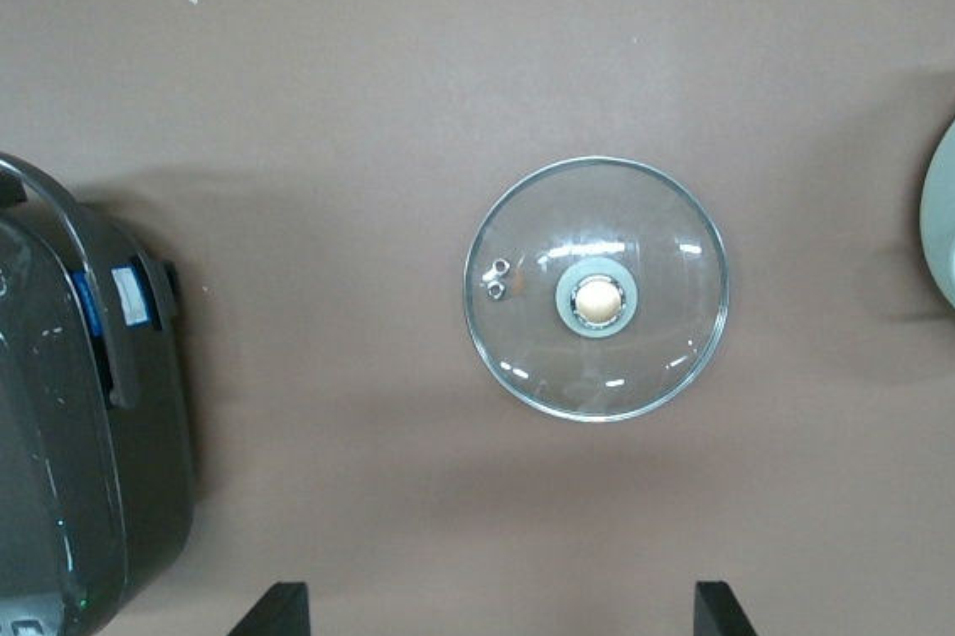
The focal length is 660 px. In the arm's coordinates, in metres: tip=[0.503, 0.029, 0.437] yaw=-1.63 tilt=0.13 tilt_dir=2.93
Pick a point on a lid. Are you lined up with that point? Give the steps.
Lid: pixel (596, 289)
Spot straight below the gripper: (543, 312)
Error right in the picture ≈ 0.047 m
Error up in the picture ≈ 0.026 m
Picture right, in the arm's axes = (cos(yaw), sin(yaw)) = (cos(-1.63), sin(-1.63)) = (-0.059, -0.998)
Picture up, in the arm's axes = (-sin(yaw), cos(yaw)) = (0.998, -0.059)
Move = error right × picture right + error up × picture up = 0.047 × (-0.059, -0.998) + 0.026 × (0.998, -0.059) = (0.023, -0.048) m
Target = tip + move = (0.503, 0.029) + (0.023, -0.048) = (0.526, -0.019) m
Distance to move = √(0.023² + (-0.048)²) = 0.053 m
Lined up (within 0.02 m)? 0.053 ≥ 0.02, so no
